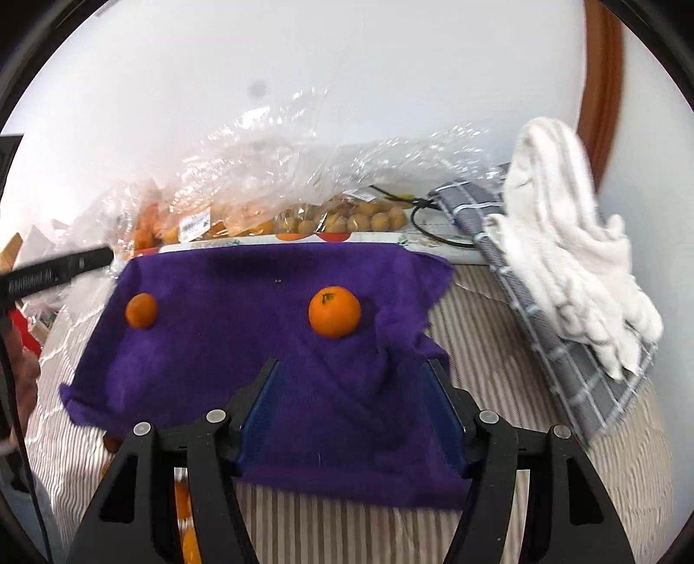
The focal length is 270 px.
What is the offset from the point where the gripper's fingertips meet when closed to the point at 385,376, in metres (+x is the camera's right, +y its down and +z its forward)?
(0.024, 0.025, 0.065)

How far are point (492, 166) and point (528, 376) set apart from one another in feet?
0.649

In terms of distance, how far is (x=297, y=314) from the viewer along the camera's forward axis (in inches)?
9.35

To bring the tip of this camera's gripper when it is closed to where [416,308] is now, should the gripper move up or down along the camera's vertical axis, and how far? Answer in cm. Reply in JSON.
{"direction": "up", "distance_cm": 2.7}

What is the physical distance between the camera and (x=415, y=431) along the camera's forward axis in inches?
5.64

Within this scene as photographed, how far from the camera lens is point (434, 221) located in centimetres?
29.6

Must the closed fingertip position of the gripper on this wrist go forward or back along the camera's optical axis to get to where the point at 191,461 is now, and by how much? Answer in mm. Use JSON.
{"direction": "back", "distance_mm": 79}

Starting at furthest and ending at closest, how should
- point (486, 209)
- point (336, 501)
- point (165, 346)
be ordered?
point (486, 209), point (165, 346), point (336, 501)

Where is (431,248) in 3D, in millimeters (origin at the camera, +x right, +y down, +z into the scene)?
(81, -48, 261)

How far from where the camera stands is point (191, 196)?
0.299 metres

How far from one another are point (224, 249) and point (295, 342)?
12.9 centimetres

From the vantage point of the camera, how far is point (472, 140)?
0.816 ft

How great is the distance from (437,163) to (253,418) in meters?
0.267

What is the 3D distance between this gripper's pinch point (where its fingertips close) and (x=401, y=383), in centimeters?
6.7

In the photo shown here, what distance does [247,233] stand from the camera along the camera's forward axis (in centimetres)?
29.8

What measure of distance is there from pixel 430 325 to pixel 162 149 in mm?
455

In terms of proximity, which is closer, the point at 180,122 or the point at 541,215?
the point at 541,215

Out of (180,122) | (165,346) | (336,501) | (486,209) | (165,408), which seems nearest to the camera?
(336,501)

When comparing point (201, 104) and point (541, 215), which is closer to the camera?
point (541, 215)

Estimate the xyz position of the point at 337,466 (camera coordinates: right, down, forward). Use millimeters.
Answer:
(-10, 114, 153)

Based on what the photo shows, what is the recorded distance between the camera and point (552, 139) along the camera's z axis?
174mm

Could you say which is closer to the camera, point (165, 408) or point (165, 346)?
point (165, 408)

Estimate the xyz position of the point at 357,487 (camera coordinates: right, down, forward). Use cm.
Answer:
(0.3, 10.5, 11.9)

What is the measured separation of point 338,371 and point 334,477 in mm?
88

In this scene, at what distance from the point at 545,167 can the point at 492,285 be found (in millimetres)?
141

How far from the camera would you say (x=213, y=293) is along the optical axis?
0.256m

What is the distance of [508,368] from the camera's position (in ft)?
0.658
